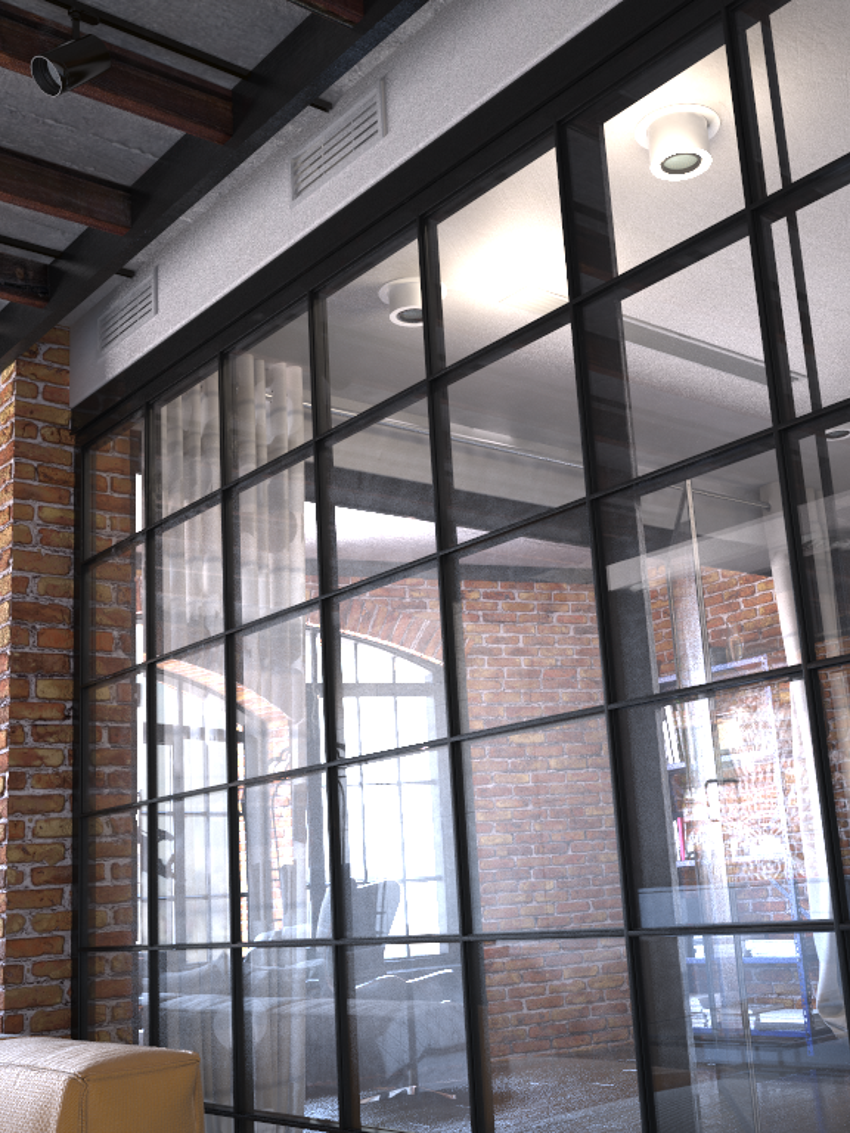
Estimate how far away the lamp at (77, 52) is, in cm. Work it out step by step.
Edges: (40, 88), (96, 36)
Actual size ≈ 15.5 cm
Size in the image = √((96 − 40)² + (88 − 36)²) = 76 px
Focal length ≈ 1310 px
Depth = focal length × actual size ÷ size in the image = 1310 × 15.5 ÷ 76 = 267.2 cm
